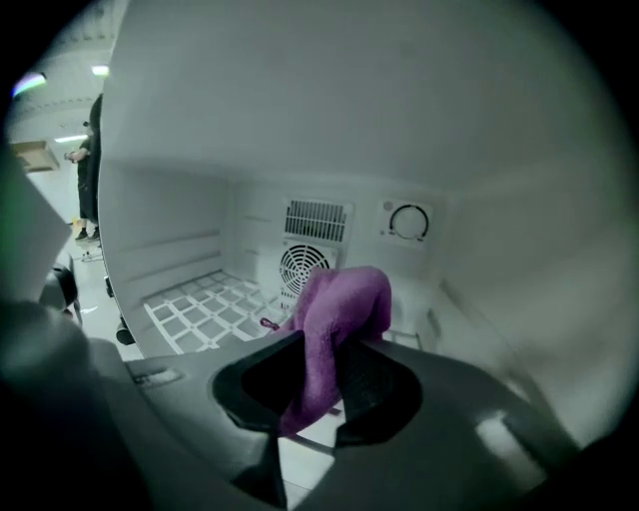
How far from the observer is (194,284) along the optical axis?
0.21 m

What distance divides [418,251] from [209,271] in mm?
338

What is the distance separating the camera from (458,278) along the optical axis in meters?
0.11

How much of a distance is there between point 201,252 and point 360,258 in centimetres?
26.2

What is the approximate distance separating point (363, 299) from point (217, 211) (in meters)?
0.28

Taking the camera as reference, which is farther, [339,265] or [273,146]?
[339,265]

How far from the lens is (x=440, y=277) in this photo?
0.14 m

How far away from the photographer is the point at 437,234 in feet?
0.49

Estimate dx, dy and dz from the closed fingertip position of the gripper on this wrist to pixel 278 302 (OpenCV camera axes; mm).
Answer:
(-60, 18, 118)

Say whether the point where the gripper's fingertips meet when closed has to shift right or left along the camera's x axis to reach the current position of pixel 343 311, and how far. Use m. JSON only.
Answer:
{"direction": "right", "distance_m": 0.020}

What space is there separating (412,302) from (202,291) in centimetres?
30.9

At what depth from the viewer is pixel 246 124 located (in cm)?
7.9

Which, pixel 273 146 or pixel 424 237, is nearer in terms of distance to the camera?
pixel 273 146

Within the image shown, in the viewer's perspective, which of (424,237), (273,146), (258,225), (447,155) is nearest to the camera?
(447,155)

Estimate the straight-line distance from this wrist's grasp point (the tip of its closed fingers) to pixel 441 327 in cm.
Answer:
13.1

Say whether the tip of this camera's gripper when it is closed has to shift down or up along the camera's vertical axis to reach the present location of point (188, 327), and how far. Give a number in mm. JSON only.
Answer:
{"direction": "down", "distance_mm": 28}

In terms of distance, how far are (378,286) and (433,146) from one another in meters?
0.10

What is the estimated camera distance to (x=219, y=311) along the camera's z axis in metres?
0.17

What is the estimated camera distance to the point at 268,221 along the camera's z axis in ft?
0.75

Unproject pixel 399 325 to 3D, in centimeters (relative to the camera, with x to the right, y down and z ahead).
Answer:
(11.3, 9.8, 19.2)

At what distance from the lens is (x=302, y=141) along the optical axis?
0.10 meters

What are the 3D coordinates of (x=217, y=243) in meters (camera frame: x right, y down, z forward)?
(-0.195, -0.027, 0.250)

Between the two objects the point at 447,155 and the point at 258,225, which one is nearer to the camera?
the point at 447,155

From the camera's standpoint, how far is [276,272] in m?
0.25

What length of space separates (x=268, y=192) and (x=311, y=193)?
7.4cm

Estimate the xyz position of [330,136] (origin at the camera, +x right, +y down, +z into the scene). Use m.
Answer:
(0.007, -0.088, 0.092)

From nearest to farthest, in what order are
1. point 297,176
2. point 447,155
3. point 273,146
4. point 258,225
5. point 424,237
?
point 447,155 < point 273,146 < point 424,237 < point 297,176 < point 258,225
